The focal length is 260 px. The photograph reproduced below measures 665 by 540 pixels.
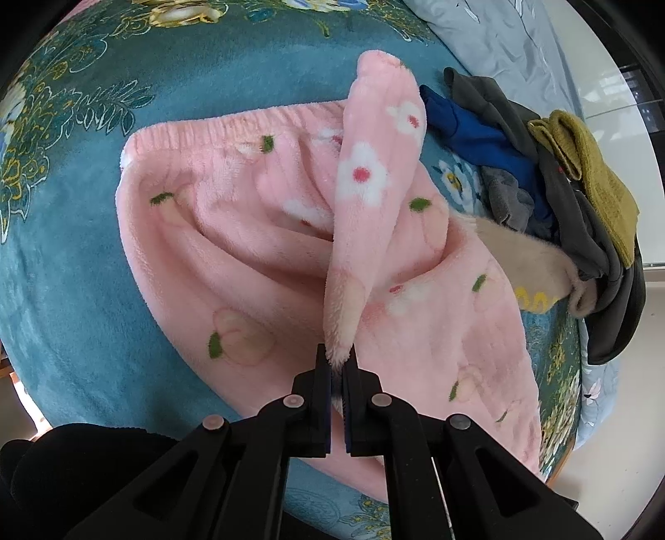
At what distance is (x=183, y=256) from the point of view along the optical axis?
0.141m

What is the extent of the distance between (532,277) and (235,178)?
37.4cm

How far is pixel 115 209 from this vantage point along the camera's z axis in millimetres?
129

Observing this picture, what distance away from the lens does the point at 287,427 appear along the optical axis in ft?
0.224

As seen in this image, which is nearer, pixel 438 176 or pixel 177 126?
pixel 177 126

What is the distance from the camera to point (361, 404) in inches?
3.15

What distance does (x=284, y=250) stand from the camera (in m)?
0.155

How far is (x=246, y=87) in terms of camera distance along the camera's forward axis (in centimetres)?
16.4

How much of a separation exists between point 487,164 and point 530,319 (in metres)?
0.237

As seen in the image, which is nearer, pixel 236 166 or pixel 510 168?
pixel 236 166

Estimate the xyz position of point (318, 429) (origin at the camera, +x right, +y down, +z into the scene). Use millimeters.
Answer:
(-3, 44, 70)

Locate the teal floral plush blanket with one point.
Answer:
(70,232)

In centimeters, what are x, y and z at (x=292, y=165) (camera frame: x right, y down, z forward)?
(-2.5, -8.0, 15.5)

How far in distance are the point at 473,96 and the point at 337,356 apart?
0.372 meters

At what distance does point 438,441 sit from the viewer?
0.206 feet

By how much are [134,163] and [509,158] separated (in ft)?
1.354

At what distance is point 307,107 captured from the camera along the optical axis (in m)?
0.163

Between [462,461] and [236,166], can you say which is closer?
[462,461]
